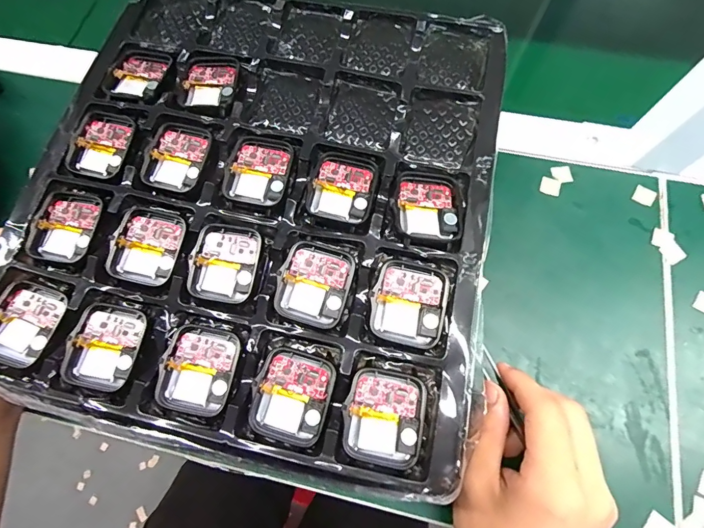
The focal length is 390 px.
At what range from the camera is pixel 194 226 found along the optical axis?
0.218 m

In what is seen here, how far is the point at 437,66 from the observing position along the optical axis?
267mm

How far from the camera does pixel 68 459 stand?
869mm

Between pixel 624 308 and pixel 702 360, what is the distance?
6.1 cm

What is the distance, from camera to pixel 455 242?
21.6 centimetres

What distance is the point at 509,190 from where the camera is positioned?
346 millimetres

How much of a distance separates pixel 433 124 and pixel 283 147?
0.096 m

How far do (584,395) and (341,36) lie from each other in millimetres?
309

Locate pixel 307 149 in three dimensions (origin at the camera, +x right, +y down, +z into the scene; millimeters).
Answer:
(-27, -69, 234)

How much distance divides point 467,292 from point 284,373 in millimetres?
103

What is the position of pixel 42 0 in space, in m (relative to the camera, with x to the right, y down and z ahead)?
(-0.563, -0.480, 0.682)

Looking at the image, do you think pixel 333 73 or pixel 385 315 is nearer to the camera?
pixel 385 315

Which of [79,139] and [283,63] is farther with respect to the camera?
[283,63]

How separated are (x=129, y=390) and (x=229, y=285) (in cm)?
7.1

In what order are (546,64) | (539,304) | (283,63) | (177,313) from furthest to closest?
(546,64), (539,304), (283,63), (177,313)

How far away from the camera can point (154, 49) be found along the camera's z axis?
0.269m

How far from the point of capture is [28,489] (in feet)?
2.727

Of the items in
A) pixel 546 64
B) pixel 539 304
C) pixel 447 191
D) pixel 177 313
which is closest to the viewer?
pixel 177 313

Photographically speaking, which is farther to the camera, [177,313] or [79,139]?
[79,139]

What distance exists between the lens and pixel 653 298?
31.9 cm

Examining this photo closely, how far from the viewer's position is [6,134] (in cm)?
34.6

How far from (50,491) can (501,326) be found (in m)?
1.060

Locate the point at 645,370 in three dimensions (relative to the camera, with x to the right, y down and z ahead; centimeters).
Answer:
(21.5, 7.8, 30.2)
